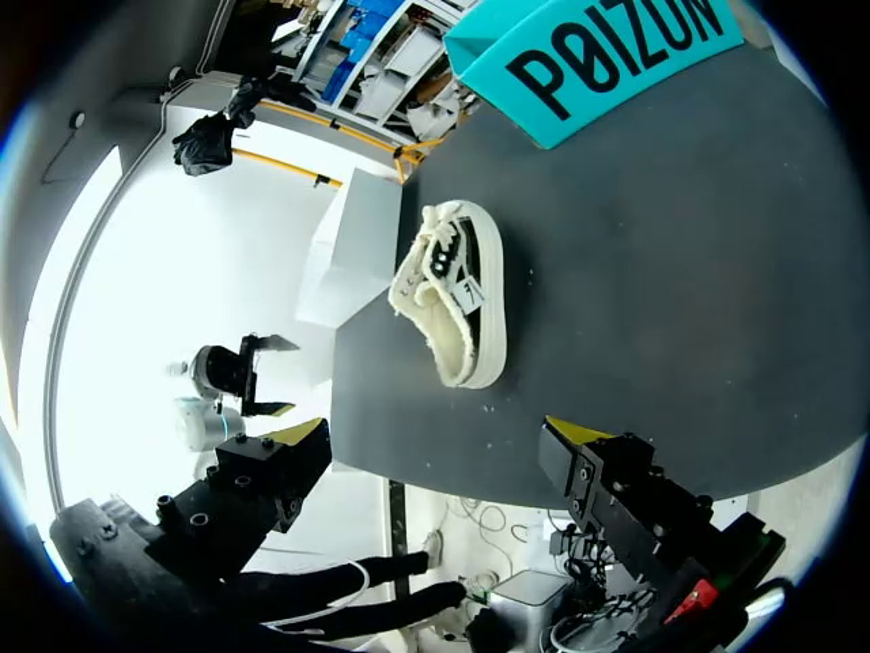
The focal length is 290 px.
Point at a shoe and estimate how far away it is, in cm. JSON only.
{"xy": [449, 285], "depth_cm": 29.9}
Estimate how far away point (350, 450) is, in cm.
62.7
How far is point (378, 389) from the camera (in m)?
0.551
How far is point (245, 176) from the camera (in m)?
1.514
